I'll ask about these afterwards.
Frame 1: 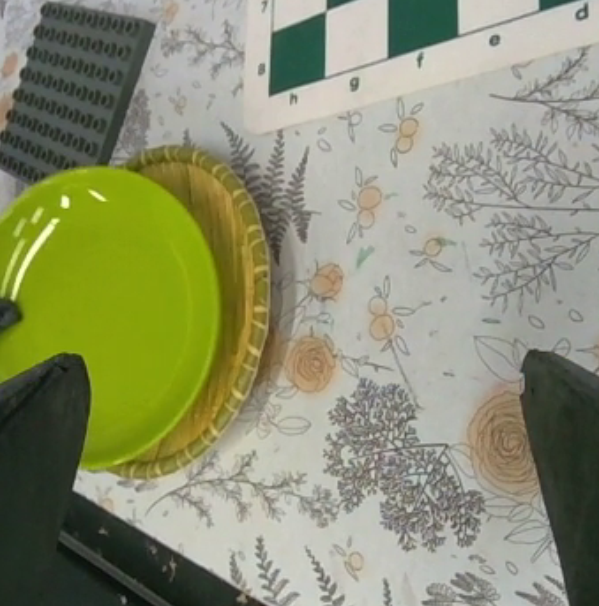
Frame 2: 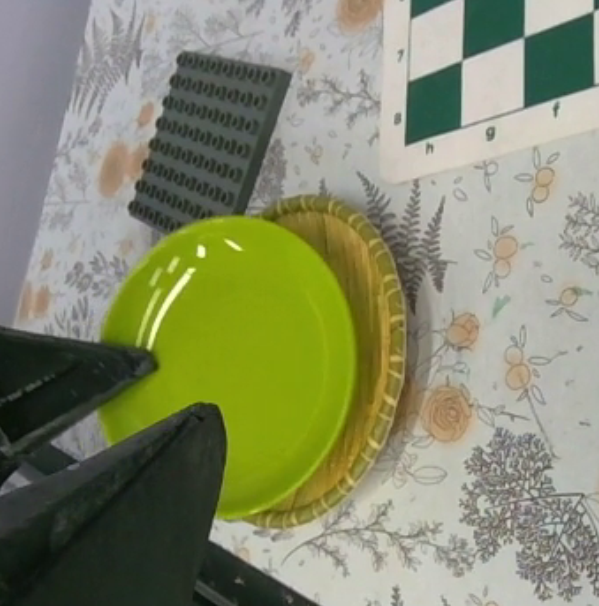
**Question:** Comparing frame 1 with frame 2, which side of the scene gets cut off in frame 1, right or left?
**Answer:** left

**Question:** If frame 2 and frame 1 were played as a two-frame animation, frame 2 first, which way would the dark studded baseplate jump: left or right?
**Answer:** left

